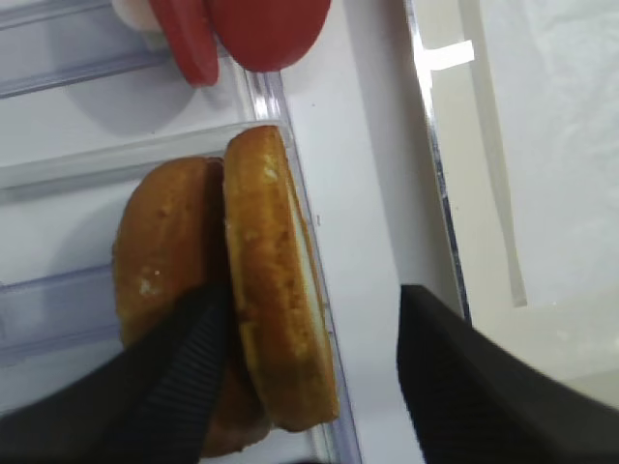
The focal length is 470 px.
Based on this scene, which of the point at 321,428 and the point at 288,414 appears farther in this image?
the point at 321,428

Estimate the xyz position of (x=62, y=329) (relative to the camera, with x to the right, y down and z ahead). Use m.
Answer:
(-0.115, 0.055, 0.221)

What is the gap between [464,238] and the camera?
217 millimetres

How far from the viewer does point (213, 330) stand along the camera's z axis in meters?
0.107

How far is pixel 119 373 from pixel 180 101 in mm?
157

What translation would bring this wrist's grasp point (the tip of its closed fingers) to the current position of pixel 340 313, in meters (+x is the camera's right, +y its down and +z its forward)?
(0.013, 0.021, 0.101)

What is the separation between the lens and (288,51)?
0.165m

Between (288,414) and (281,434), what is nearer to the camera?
(288,414)

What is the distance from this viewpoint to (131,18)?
0.496 ft

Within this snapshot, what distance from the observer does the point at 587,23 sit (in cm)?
20.8

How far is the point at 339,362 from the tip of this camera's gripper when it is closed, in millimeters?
114

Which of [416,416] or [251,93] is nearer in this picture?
[416,416]

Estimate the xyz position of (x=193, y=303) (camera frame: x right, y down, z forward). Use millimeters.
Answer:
(-26, 21, 105)

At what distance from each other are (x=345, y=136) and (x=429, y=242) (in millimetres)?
62

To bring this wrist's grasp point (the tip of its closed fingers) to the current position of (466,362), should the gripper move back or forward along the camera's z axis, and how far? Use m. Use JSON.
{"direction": "back", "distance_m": 0.041}

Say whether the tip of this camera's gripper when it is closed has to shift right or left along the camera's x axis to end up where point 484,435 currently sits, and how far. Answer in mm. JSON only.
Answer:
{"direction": "right", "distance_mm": 24}

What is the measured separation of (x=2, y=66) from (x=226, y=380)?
18.0 centimetres

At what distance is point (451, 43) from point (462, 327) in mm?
153

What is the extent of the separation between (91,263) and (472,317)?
6.99 inches

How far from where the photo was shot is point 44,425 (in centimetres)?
6.0

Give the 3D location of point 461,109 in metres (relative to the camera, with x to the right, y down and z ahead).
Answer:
(0.067, -0.045, 0.211)

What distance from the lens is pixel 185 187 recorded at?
0.124 meters

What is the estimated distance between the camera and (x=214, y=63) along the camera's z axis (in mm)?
186

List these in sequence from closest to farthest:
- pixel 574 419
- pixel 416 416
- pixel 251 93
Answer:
pixel 574 419, pixel 416 416, pixel 251 93

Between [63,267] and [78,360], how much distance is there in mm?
44

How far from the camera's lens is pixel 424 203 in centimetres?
21.8

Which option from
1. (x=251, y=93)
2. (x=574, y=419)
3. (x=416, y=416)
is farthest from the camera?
(x=251, y=93)
